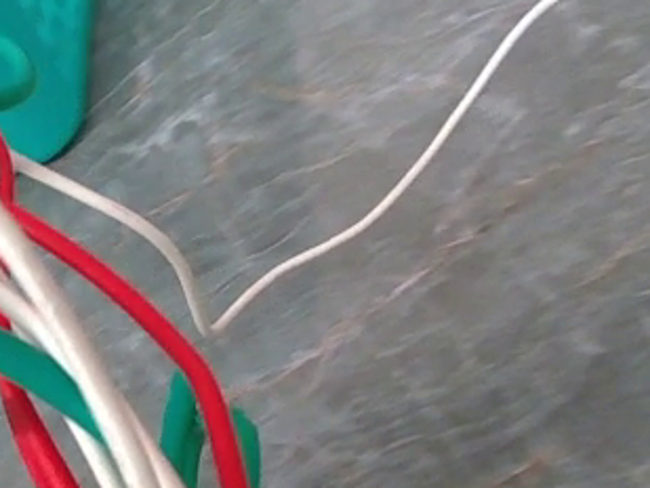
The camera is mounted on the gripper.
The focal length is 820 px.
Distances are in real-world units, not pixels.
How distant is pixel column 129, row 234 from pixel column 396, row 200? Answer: About 3 in.
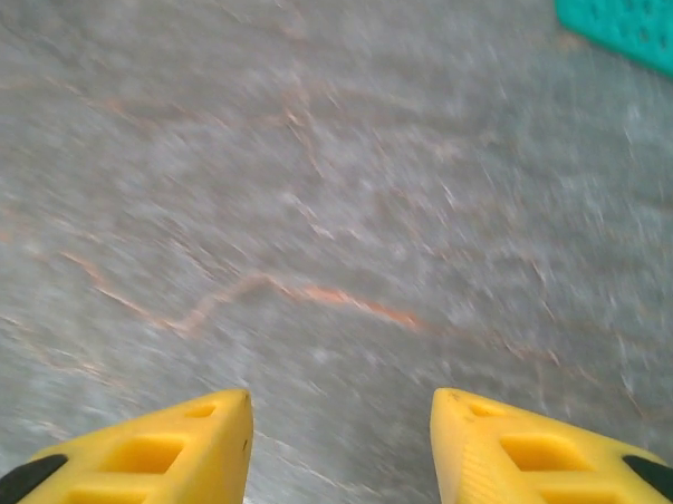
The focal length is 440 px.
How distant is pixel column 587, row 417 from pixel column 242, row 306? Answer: About 6 in.
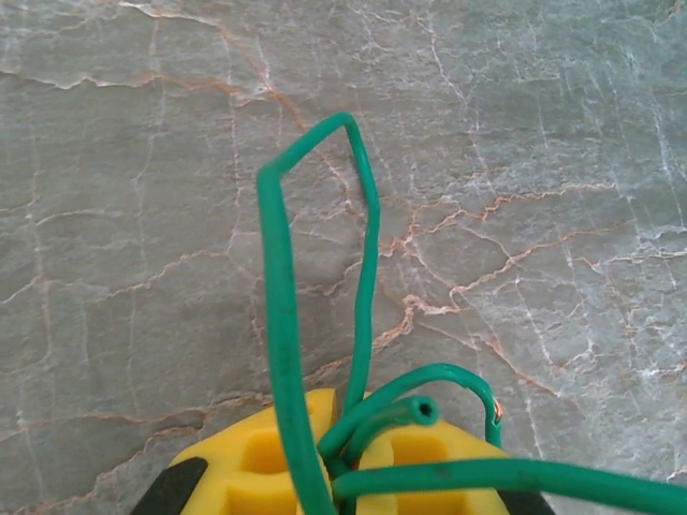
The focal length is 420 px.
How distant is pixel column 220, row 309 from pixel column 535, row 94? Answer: About 4 in.
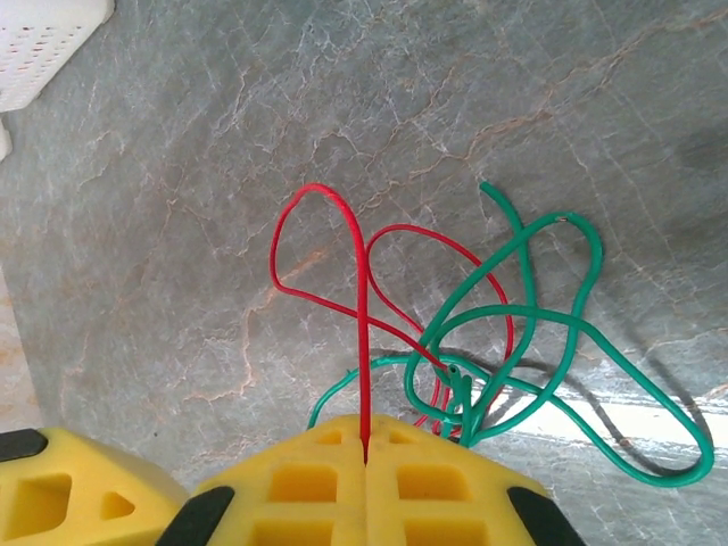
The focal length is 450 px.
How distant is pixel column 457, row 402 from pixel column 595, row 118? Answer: About 4 in.
